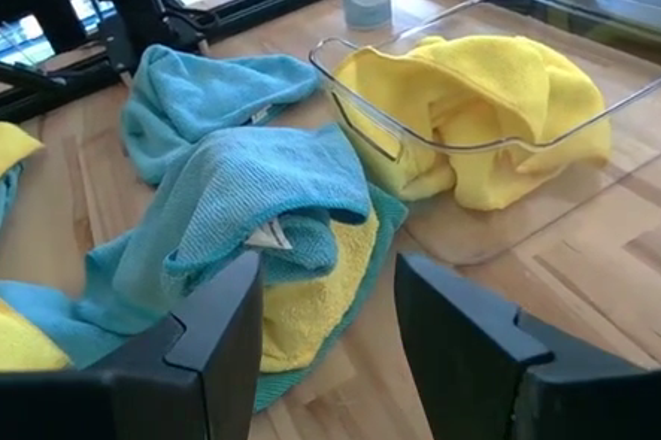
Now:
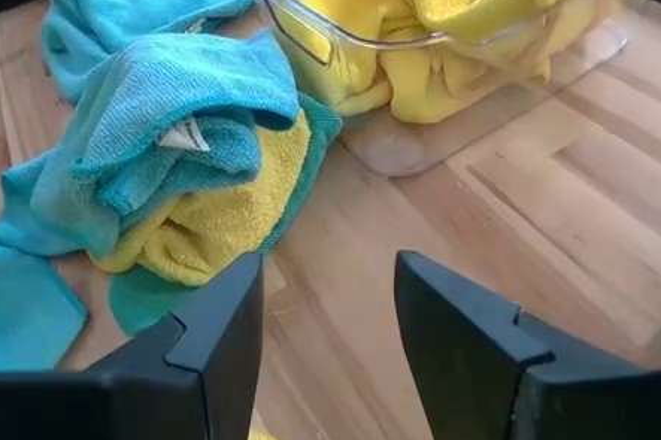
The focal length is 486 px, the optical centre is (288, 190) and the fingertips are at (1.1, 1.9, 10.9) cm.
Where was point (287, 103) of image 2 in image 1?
[360, 201]
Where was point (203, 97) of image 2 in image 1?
[287, 200]
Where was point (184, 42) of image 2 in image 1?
[261, 139]
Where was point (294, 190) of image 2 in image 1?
[363, 278]
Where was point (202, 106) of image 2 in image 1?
[286, 208]
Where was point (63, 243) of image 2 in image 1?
[142, 324]
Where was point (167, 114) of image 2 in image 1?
[255, 215]
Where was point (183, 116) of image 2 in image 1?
[268, 218]
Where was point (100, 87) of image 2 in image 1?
[179, 174]
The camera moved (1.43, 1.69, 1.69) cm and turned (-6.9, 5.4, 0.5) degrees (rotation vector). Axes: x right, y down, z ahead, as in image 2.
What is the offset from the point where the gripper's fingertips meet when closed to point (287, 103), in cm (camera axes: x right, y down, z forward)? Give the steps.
In image 1: (360, 201)
Lens distortion: small
With the camera's turn undone = (360, 201) rotated by (6.9, -5.4, -0.5) degrees = (314, 142)
Disparity in y = 142 - 103 = 39 px
Pixels from centre = 142 - 190 = -48 px
Depth = (focal length × move down - pixels from centre × move ahead) / disparity = (486 × 1.69 - (-48) × 1.69) / 39 = (821.34 - (-81.12)) / 39 = 902.46 / 39 = 23.1 cm
Right of the camera = (x - centre x) × depth / focal length = (287 - 288) × 23.1 / 486 = 0.0 cm
Down from the camera = (y - centre y) × depth / focal length = (103 - 190) × 23.1 / 486 = -4.1 cm
Offset = (right, down, depth) - fingertips = (0.0, -4.1, 23.1) - (1.1, 1.9, 10.9) = (-1.1, -6.0, 12.2) cm
If I closed now, would that point be between the fingertips? no
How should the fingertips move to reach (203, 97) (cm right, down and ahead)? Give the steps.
In image 1: (287, 200)
Lens distortion: small
With the camera's turn undone = (287, 200) rotated by (6.9, -5.4, -0.5) degrees = (241, 141)
Disparity in y = 141 - 97 = 44 px
Pixels from centre = 141 - 190 = -49 px
Depth = (focal length × move down - pixels from centre × move ahead) / disparity = (486 × 1.69 - (-49) × 1.69) / 44 = (821.34 - (-82.81)) / 44 = 904.15 / 44 = 20.5 cm
Right of the camera = (x - centre x) × depth / focal length = (203 - 288) × 20.5 / 486 = -3.6 cm
Down from the camera = (y - centre y) × depth / focal length = (97 - 190) × 20.5 / 486 = -3.9 cm
Offset = (right, down, depth) - fingertips = (-3.6, -3.9, 20.5) - (1.1, 1.9, 10.9) = (-4.7, -5.8, 9.6) cm
If I closed now, would that point be between the fingertips? no
